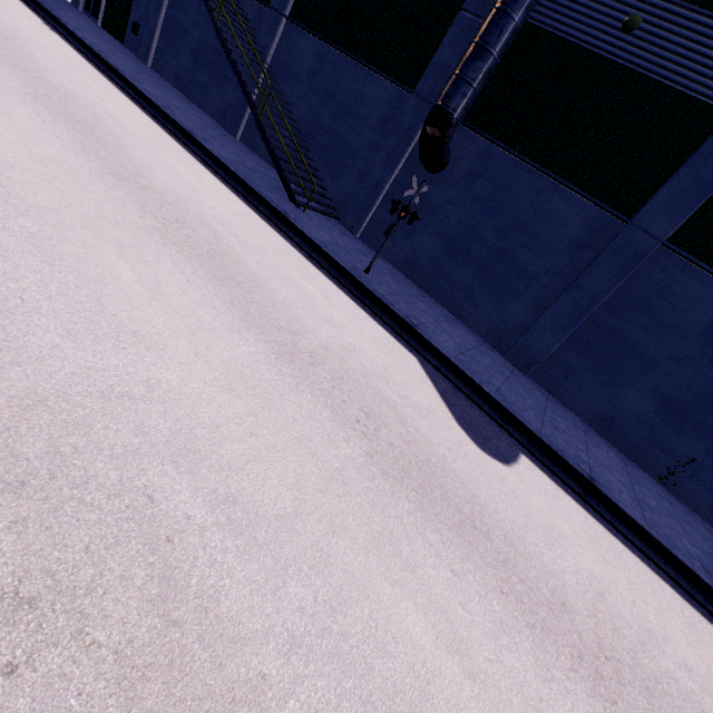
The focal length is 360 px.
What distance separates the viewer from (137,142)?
885 centimetres

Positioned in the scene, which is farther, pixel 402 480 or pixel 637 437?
pixel 637 437

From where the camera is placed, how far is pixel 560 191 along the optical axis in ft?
34.5

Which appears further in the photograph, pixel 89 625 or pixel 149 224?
pixel 149 224

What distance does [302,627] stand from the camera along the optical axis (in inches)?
97.9

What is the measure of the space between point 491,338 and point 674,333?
4685mm

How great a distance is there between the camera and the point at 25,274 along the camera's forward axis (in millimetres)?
3562

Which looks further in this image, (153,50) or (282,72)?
(153,50)

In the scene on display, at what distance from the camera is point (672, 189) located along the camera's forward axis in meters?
9.16

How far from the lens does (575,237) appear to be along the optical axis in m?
10.5

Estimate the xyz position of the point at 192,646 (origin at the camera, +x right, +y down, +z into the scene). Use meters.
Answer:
(-0.96, 1.70, 2.09)

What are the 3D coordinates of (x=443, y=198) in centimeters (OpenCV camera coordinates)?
(300, -540, 1222)

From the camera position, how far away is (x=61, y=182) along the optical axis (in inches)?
210

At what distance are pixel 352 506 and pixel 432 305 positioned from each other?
30.5ft

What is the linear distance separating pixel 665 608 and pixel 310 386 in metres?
6.43

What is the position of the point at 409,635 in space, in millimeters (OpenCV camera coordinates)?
(426, 2249, 2873)

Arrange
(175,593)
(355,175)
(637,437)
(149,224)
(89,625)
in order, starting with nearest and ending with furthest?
(89,625), (175,593), (149,224), (637,437), (355,175)

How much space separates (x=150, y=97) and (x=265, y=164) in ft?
14.6

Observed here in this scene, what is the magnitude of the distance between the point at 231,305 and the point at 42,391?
9.15 feet

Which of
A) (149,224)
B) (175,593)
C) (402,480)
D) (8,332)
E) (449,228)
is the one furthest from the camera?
(449,228)

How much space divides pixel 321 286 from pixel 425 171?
7.25m

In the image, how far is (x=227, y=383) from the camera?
3.96 m

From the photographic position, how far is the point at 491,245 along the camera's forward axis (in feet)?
38.2
